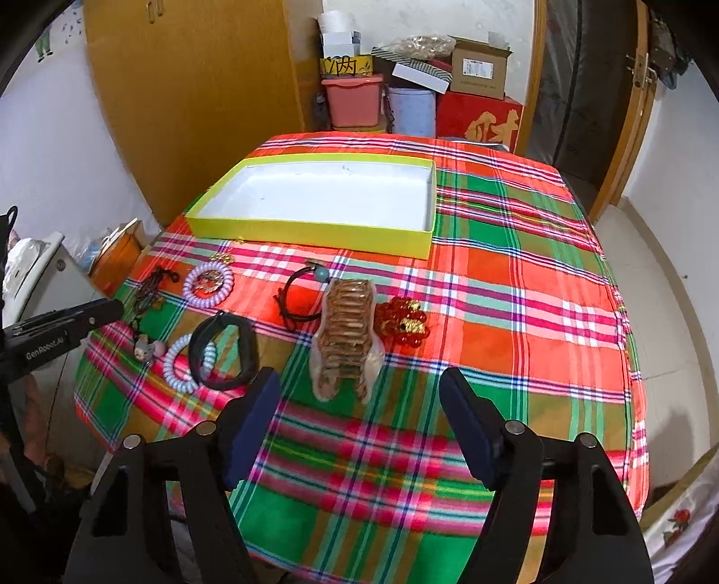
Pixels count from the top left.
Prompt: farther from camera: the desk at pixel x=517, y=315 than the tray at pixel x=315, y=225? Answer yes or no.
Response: no

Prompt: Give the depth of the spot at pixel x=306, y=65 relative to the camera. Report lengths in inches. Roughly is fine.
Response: 25 inches

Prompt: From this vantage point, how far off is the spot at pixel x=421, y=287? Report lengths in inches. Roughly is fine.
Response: 9 inches

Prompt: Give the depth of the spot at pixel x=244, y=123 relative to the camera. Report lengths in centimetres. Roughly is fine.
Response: 68 centimetres

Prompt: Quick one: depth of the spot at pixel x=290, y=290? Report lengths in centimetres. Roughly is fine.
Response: 24 centimetres

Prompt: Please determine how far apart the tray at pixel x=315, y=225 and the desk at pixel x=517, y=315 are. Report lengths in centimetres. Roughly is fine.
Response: 20 centimetres

